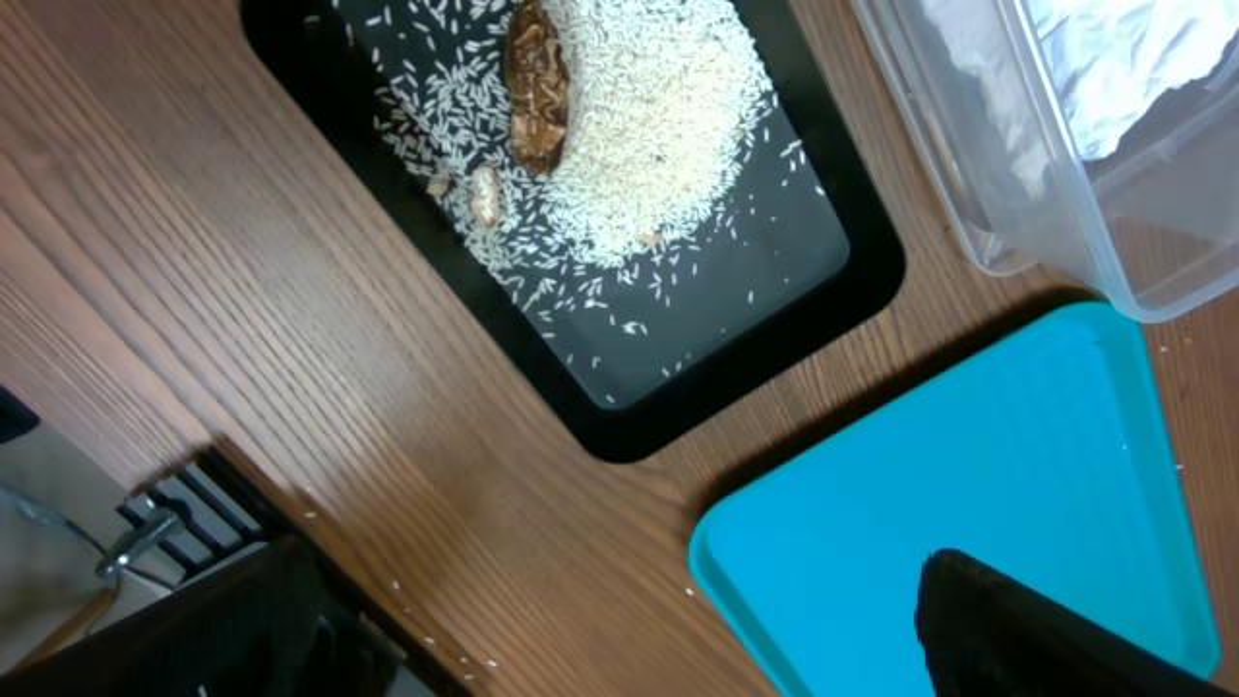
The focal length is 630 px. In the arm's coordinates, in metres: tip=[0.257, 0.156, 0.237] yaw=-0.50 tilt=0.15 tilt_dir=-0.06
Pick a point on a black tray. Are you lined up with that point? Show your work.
Black tray: pixel (630, 405)
Spot straight below the gripper: (557, 235)
Offset right in the picture ≈ 0.038 m
Offset up in the picture ≈ -0.099 m
Picture right, in the arm's axes = (cos(yaw), sin(yaw)) = (cos(-0.50), sin(-0.50)) = (0.878, -0.479)
Picture up, in the arm's axes = (-sin(yaw), cos(yaw)) = (0.479, 0.878)
Move = offset right × picture right + offset up × picture up = 0.038 × (0.878, -0.479) + (-0.099) × (0.479, 0.878) = (-0.014, -0.105) m
Target = tip + move = (0.257, 0.156) + (-0.014, -0.105) = (0.243, 0.051) m
Length of the move = √((-0.014)² + (-0.105)²) = 0.106 m
Lined up (within 0.02 m)? 0.106 ≥ 0.02, so no
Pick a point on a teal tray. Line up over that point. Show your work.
Teal tray: pixel (1009, 465)
Spot straight below the gripper: (557, 235)
Offset right in the picture ≈ 0.289 m
Offset up in the picture ≈ -0.159 m
Picture right, in the arm's axes = (cos(yaw), sin(yaw)) = (cos(-0.50), sin(-0.50)) = (0.878, -0.479)
Picture up, in the arm's axes = (-sin(yaw), cos(yaw)) = (0.479, 0.878)
Move = offset right × picture right + offset up × picture up = 0.289 × (0.878, -0.479) + (-0.159) × (0.479, 0.878) = (0.178, -0.278) m
Target = tip + move = (0.257, 0.156) + (0.178, -0.278) = (0.435, -0.122) m
Length of the move = √(0.178² + (-0.278)²) = 0.330 m
Lined up already (within 0.02 m)? 0.330 ≥ 0.02, so no
